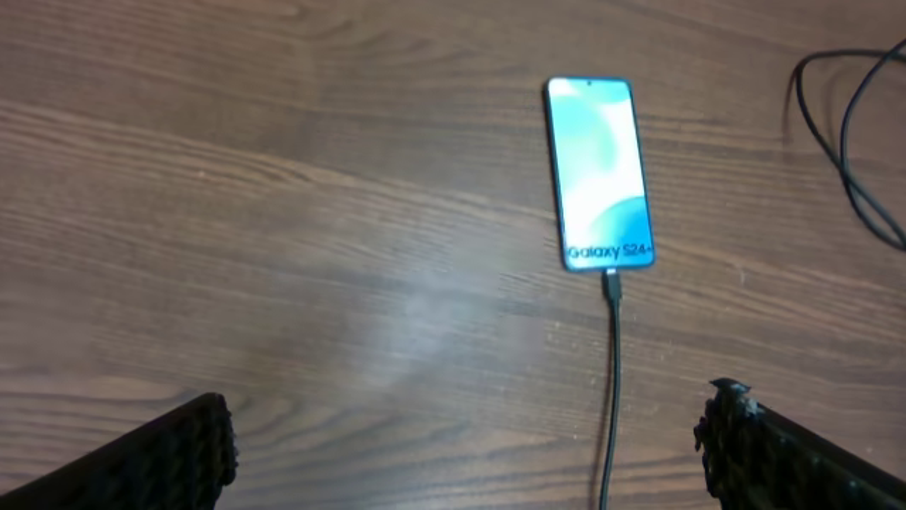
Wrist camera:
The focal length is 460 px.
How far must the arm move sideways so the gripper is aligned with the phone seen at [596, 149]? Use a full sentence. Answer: Laterally, the phone seen at [596, 149] lies away from the gripper tips by 11.3 cm right.
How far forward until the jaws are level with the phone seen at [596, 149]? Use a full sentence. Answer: Along the tool axis, the phone seen at [596, 149] sits beyond the tool tip by 29.4 cm.
